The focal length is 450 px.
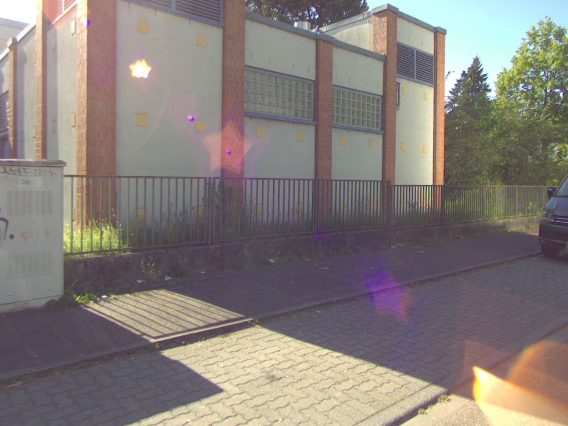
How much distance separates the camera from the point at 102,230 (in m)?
6.17

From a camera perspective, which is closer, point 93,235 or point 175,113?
point 93,235

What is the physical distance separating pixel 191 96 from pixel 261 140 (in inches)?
74.7

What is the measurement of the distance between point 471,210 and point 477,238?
4.90 ft

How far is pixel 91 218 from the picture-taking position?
24.2 feet

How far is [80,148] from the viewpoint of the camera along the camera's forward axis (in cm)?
745

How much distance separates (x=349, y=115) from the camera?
467 inches

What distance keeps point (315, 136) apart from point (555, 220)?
212 inches

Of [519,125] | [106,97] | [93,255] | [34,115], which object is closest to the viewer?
[93,255]

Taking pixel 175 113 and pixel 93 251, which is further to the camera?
pixel 175 113

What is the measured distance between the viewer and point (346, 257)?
28.7 ft

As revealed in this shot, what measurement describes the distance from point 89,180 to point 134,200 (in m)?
0.92

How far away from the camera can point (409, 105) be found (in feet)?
44.6

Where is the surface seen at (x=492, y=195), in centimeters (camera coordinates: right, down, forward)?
(640, -52, 1416)

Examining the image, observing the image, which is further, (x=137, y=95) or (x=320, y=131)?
(x=320, y=131)

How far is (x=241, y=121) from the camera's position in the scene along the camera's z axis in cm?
931

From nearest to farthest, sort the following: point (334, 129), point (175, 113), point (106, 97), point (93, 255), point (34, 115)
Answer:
point (93, 255) → point (106, 97) → point (175, 113) → point (34, 115) → point (334, 129)

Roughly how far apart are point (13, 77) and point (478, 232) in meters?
13.2

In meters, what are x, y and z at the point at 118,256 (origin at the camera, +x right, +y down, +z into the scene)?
(-2.26, 0.57, 6.15)

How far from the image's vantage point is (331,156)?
11.3 meters

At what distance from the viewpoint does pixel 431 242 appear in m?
11.0

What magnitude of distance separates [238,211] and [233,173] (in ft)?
3.07

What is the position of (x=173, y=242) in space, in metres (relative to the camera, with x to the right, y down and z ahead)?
(-1.67, 0.43, 6.82)
